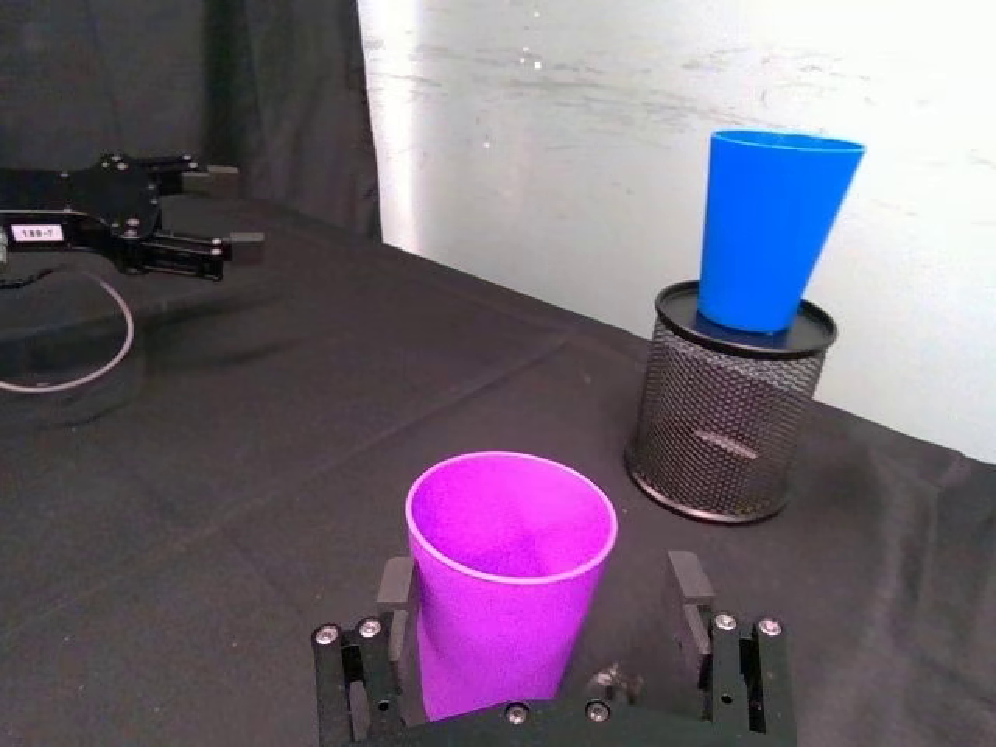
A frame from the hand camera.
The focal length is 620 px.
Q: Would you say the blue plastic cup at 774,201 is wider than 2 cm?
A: Yes
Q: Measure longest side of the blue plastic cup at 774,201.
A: 9.4 cm
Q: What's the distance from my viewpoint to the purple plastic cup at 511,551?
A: 22.0 cm
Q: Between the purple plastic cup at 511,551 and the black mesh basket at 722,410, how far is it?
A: 12.3 cm
